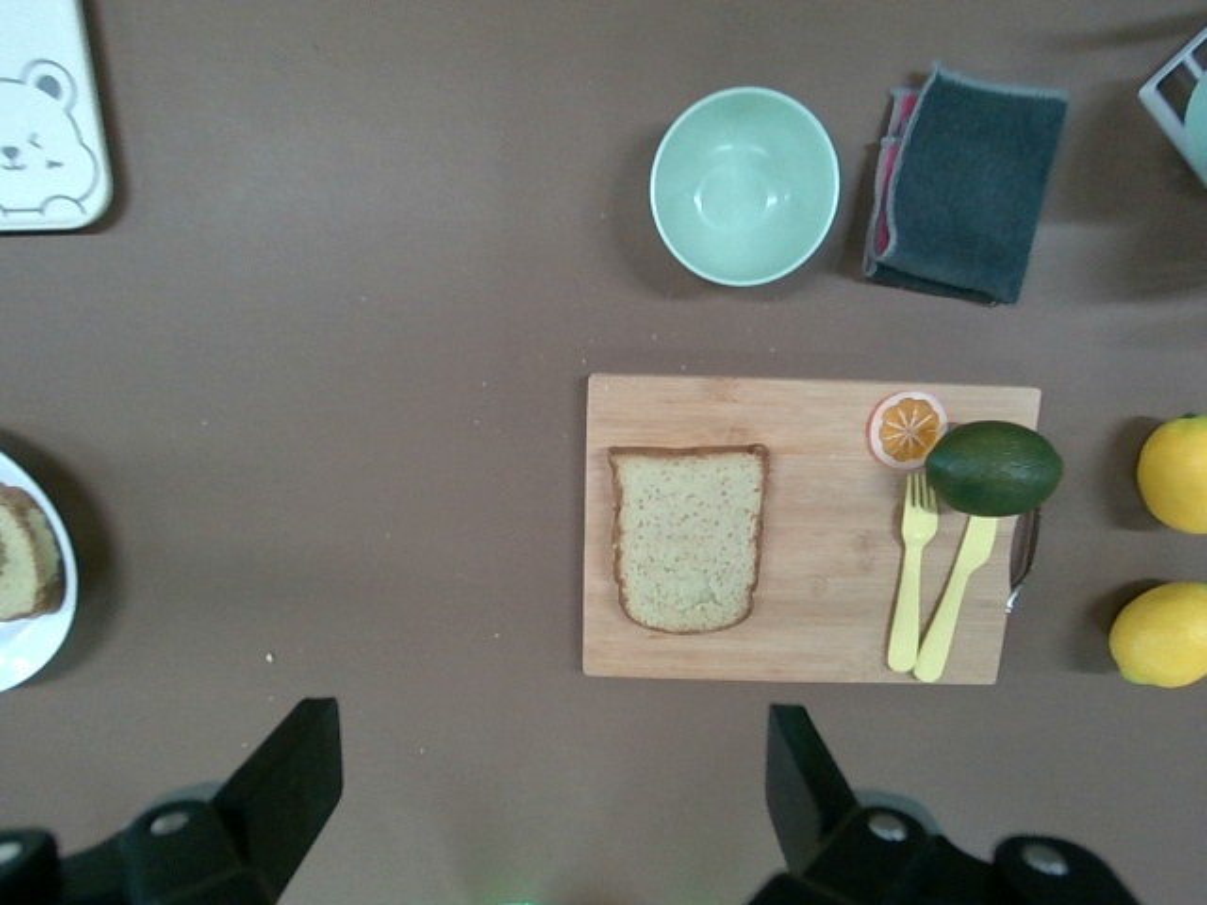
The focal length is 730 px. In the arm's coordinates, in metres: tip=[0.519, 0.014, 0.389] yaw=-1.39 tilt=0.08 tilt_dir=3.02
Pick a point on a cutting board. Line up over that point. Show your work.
Cutting board: at (815, 626)
Going straight down, the gripper lands at: (600, 439)
Gap right in the image ≈ 0.166 m
Gap up in the image ≈ -0.150 m
Image right, in the arm's axes = (cos(yaw), sin(yaw)) = (cos(-1.39), sin(-1.39)) = (0.180, -0.984)
Image up, in the arm's axes = (-sin(yaw), cos(yaw)) = (0.984, 0.180)
Move = gap right × image right + gap up × image up = 0.166 × (0.180, -0.984) + (-0.150) × (0.984, 0.180) = (-0.118, -0.190) m
Target = tip + move = (0.519, 0.014) + (-0.118, -0.190) = (0.401, -0.176) m
Distance to move = √((-0.118)² + (-0.190)²) = 0.224 m
Lined up before the move (within 0.02 m)? 0.224 ≥ 0.02, so no
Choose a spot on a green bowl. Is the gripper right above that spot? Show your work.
Green bowl: at (744, 180)
Going straight down, the gripper lands at: (600, 439)
Gap right in the image ≈ 0.101 m
Gap up in the image ≈ 0.179 m
Image right, in the arm's axes = (cos(yaw), sin(yaw)) = (cos(-1.39), sin(-1.39)) = (0.180, -0.984)
Image up, in the arm's axes = (-sin(yaw), cos(yaw)) = (0.984, 0.180)
Move = gap right × image right + gap up × image up = 0.101 × (0.180, -0.984) + 0.179 × (0.984, 0.180) = (0.194, -0.067) m
Target = tip + move = (0.519, 0.014) + (0.194, -0.067) = (0.713, -0.053) m
Distance to move = √(0.194² + (-0.067)²) = 0.205 m
Lined up (within 0.02 m)? 0.205 ≥ 0.02, so no
